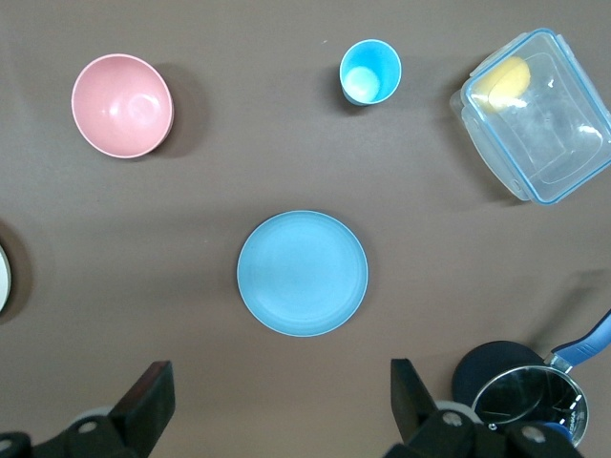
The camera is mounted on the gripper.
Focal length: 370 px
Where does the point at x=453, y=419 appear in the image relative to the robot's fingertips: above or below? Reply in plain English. In the image, the point at x=453, y=419 is below the robot's fingertips.
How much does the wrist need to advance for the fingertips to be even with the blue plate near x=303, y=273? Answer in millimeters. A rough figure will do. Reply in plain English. About 420 mm.
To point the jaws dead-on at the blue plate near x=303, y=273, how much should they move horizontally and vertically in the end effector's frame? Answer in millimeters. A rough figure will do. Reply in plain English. The gripper should go 7 mm right and 57 mm down.
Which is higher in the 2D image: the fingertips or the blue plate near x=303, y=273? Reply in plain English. In the 2D image, the blue plate near x=303, y=273 appears higher than the fingertips.
